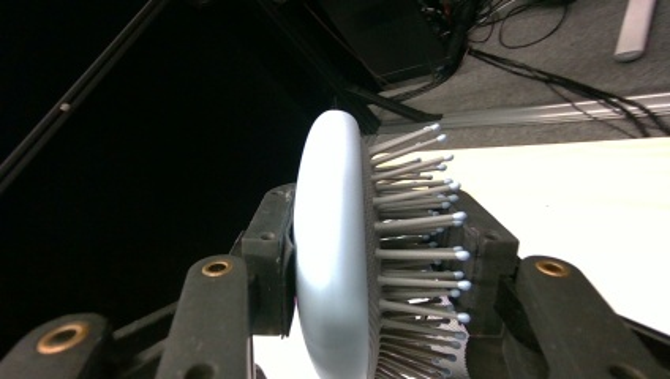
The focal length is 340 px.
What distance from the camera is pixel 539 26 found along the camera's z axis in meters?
1.430

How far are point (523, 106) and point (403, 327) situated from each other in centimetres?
140.5

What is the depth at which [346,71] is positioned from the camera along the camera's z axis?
1.584 meters

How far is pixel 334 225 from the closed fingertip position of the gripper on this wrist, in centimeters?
3.9

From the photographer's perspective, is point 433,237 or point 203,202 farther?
point 203,202

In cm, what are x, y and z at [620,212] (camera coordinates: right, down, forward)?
(27.2, 2.3, 32.4)

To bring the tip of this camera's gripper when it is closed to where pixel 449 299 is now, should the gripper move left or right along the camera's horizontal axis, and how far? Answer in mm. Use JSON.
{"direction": "right", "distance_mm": 20}

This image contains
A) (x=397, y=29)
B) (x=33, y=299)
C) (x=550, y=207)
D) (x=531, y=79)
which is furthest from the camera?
(x=397, y=29)

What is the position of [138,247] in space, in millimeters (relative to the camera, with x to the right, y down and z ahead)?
(-619, 185, 1079)

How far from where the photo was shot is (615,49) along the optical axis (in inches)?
45.45

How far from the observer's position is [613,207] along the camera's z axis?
0.331m

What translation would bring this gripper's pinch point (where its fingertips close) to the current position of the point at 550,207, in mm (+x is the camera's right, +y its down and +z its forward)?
(223, 14, 254)

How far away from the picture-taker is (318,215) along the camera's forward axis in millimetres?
76

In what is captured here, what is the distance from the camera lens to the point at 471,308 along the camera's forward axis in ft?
0.261

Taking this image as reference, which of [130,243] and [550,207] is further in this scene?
[130,243]

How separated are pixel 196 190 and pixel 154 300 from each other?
389mm

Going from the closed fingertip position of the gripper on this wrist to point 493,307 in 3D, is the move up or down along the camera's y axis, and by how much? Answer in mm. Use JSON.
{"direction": "down", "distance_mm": 21}

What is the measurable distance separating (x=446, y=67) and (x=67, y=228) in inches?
61.42

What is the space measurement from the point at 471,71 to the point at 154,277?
152.3cm

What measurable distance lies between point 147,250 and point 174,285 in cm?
15.8

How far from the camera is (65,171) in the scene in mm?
923

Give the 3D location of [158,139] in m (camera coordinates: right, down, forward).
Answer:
(-0.559, -0.156, 1.091)

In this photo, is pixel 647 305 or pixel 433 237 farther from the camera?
pixel 647 305

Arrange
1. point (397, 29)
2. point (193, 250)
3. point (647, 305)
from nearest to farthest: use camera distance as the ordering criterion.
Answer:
point (647, 305)
point (193, 250)
point (397, 29)

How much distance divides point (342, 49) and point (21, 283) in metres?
1.363

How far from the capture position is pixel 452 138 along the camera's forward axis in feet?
4.603

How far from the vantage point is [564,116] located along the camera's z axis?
113.8 cm
